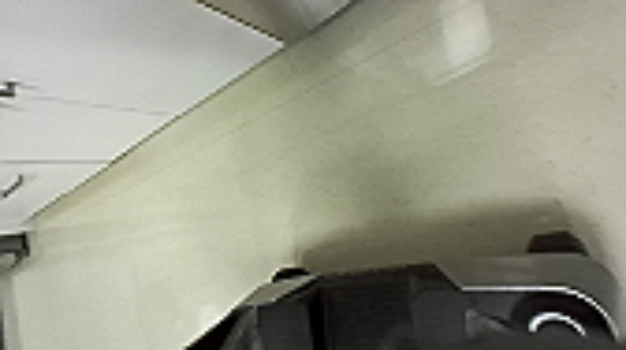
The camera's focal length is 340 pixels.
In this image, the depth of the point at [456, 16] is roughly 736 mm.
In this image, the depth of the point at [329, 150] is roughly 904 mm.
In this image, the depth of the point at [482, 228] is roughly 716 mm.
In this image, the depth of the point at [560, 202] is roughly 644 mm.
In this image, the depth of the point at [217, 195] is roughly 1149 mm.
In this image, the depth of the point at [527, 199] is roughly 675 mm.
